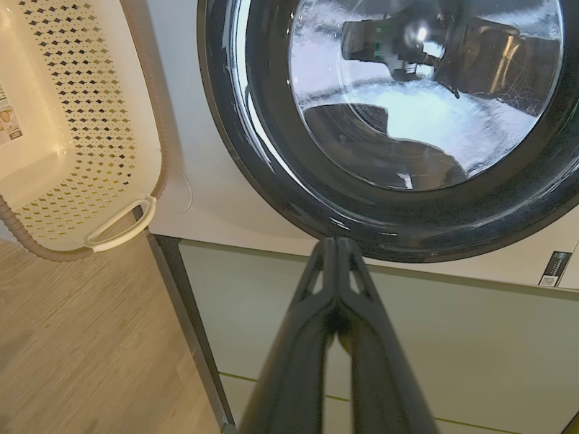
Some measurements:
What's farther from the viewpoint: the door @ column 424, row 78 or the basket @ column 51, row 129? The basket is more distant.
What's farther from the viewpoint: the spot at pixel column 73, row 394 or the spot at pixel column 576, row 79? The spot at pixel column 73, row 394 is more distant.
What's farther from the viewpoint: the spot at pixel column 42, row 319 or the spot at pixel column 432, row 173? The spot at pixel column 42, row 319 is more distant.
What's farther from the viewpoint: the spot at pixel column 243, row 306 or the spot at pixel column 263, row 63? The spot at pixel column 243, row 306 is more distant.
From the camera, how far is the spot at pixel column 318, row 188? 0.460m, roughly.
